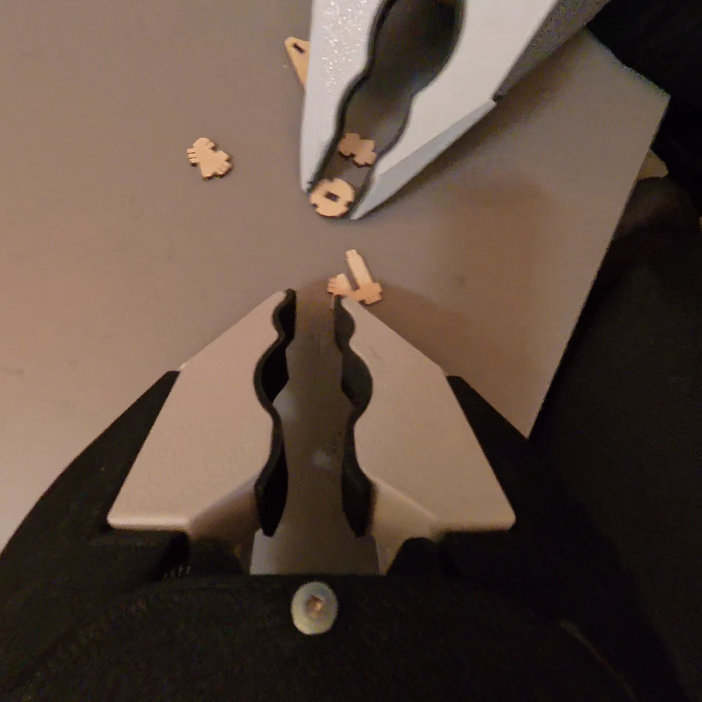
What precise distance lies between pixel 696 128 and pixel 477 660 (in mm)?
362

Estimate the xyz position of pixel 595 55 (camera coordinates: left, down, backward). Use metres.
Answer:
(-0.140, -0.173, -0.237)

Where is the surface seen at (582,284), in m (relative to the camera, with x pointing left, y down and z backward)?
(-0.116, -0.035, -0.211)

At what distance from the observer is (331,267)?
170mm

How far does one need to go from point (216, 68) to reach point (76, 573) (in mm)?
190

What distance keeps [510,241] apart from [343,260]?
8.7cm

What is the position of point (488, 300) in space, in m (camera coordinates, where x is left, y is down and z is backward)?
(-0.063, -0.025, -0.192)

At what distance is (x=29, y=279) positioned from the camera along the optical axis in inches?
5.25

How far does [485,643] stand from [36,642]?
55mm

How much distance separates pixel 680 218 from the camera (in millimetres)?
333

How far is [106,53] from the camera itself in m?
0.15

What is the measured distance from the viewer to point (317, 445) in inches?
6.28

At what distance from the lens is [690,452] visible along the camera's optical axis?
0.574ft

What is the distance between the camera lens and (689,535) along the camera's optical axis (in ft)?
0.54

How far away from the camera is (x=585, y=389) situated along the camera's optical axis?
19.8 centimetres

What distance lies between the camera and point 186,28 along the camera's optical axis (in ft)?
0.53
